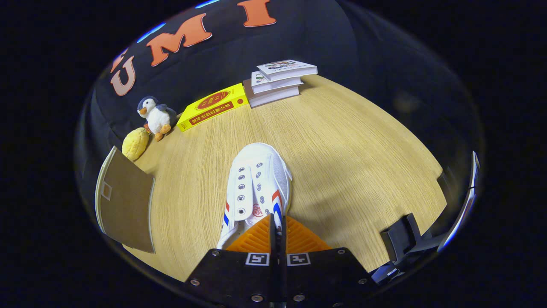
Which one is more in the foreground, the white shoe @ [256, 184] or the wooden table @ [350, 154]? Pretty sure it's the white shoe.
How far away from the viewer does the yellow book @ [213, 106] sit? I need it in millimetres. It's 395 millimetres away.
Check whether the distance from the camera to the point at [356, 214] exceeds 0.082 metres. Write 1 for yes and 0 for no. 1
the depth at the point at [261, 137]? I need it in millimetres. 300 millimetres or so.
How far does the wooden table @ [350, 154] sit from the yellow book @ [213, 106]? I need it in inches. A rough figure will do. Best guess: 17 inches.
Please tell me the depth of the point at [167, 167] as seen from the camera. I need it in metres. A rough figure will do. That's 0.30 metres.
